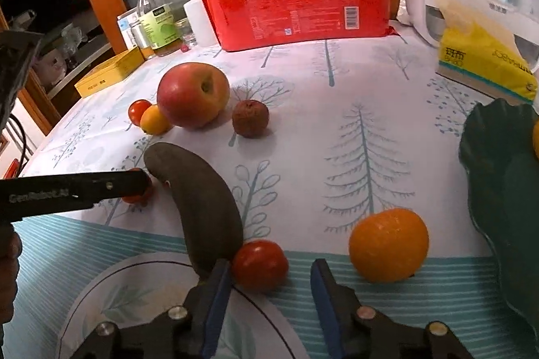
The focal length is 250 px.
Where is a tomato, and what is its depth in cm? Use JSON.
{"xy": [259, 266], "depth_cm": 11.7}
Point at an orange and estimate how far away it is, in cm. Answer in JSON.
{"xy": [388, 244], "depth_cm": 9.7}
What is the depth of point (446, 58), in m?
0.200
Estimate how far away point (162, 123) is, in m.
0.236
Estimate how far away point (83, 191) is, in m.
0.104
